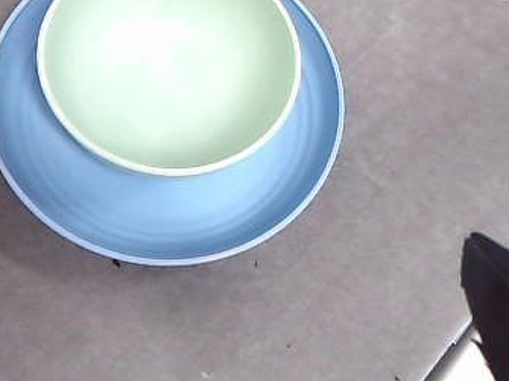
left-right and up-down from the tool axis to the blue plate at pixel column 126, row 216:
left 2 in, then down 5 in
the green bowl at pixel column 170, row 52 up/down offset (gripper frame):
down 2 in
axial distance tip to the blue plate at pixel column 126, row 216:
8 in
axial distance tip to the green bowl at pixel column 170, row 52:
12 in
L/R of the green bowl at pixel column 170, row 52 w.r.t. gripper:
left
